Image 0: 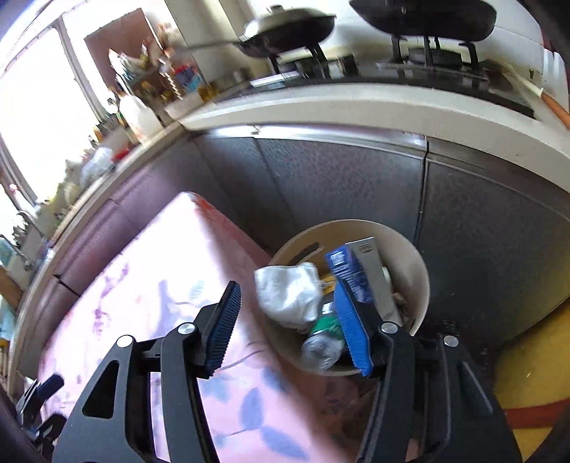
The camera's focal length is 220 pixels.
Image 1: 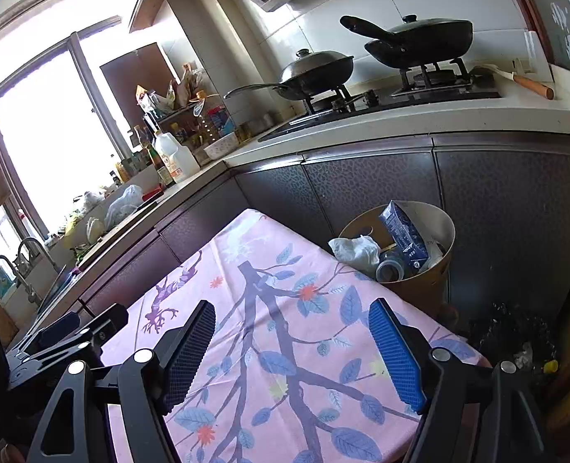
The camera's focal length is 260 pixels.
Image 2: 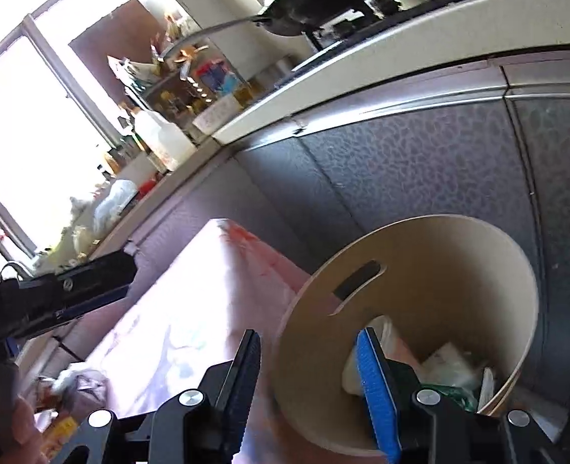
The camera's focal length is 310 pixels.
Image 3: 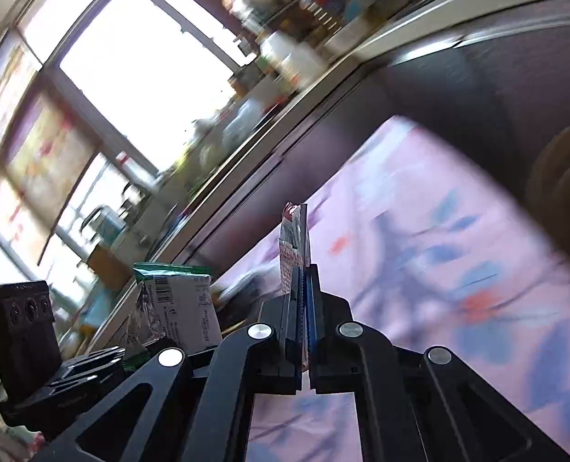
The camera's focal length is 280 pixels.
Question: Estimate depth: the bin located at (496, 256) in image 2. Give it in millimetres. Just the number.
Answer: 206

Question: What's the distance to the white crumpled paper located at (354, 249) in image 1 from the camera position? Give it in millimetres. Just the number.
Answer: 432

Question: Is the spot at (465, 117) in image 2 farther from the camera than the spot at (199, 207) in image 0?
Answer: no

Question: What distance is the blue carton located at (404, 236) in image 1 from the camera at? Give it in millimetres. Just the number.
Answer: 367

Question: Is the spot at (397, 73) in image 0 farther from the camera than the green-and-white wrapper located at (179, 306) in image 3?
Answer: yes

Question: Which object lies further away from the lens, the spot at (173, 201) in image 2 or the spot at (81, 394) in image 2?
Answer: spot at (173, 201) in image 2

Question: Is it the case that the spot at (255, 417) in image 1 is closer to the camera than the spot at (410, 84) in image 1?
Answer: yes

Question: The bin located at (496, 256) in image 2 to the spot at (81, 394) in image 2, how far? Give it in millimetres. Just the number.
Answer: 486

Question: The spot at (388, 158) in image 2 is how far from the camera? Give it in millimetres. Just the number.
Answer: 390

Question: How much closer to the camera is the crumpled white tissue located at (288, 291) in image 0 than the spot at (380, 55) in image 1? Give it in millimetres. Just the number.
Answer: 234

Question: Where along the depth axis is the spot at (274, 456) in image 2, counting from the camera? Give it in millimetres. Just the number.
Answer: 138

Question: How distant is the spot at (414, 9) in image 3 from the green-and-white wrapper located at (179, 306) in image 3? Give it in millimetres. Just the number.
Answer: 707

